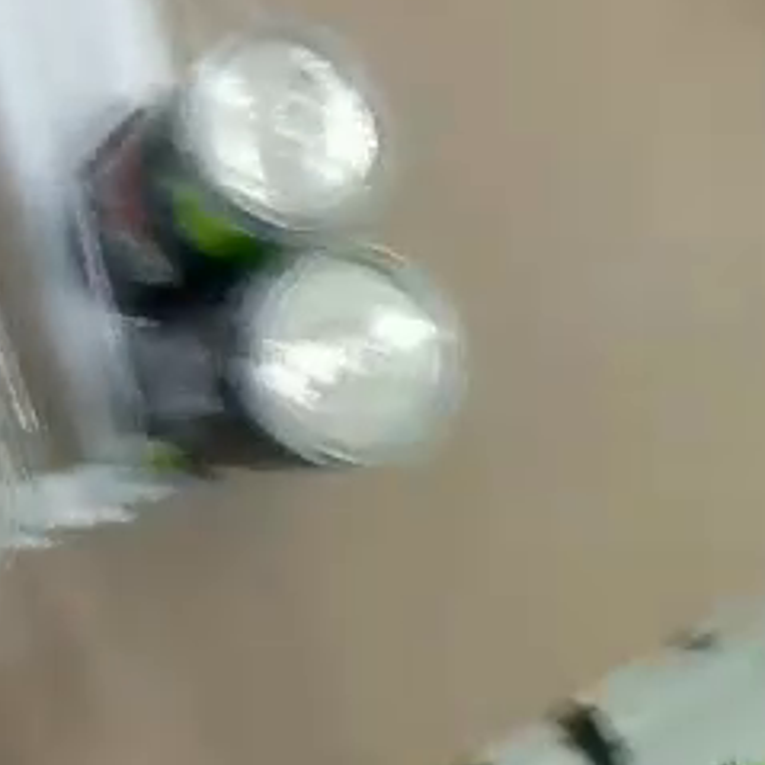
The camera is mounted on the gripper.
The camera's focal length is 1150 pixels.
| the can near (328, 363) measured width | 2.0 inches |
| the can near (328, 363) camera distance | 11.0 inches |
